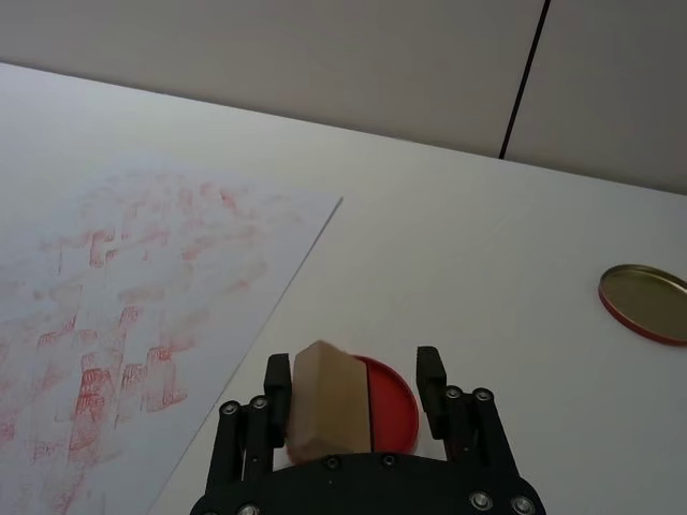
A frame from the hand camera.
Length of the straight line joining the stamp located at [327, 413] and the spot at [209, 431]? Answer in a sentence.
As the crow flies, the stamp located at [327, 413] to the spot at [209, 431] is 8.2 cm.
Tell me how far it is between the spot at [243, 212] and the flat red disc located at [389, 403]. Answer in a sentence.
The segment joining the spot at [243, 212] and the flat red disc located at [389, 403] has a length of 19.7 cm.
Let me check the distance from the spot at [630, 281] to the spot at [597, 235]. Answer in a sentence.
The distance from the spot at [630, 281] to the spot at [597, 235] is 5.7 cm.
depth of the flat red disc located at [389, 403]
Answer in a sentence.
From the viewpoint of this photo, the flat red disc located at [389, 403] is 20.5 cm away.
